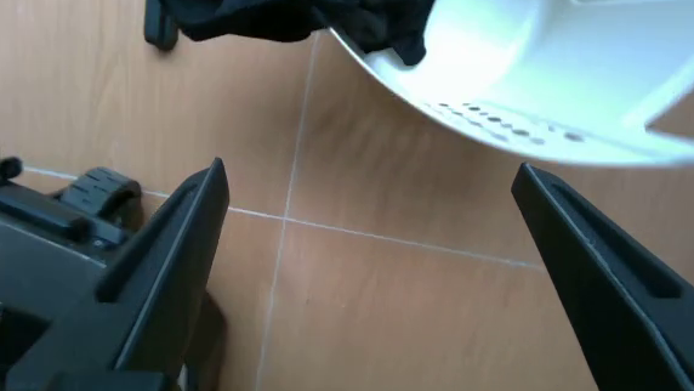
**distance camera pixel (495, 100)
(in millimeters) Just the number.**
514

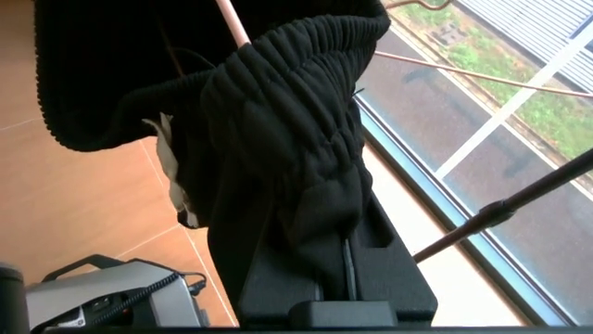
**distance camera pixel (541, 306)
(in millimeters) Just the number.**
1164

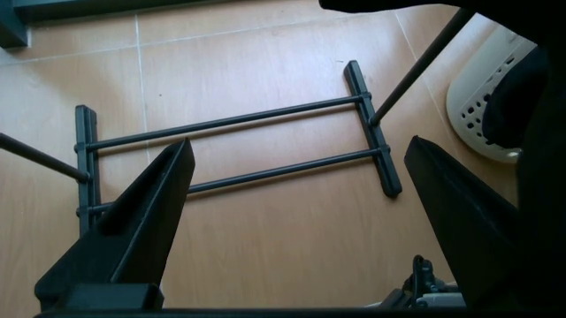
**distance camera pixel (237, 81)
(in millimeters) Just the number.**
838

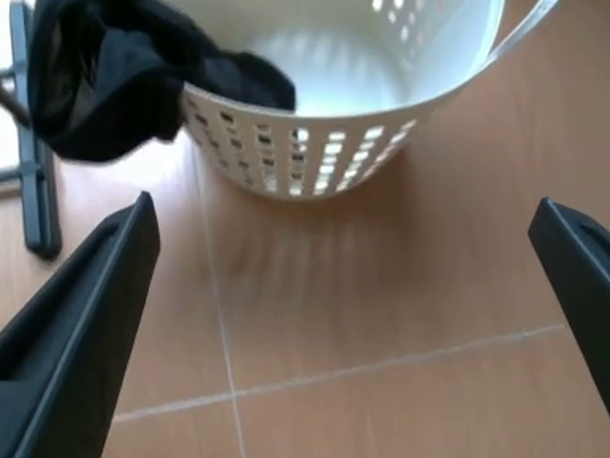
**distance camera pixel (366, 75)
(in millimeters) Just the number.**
739

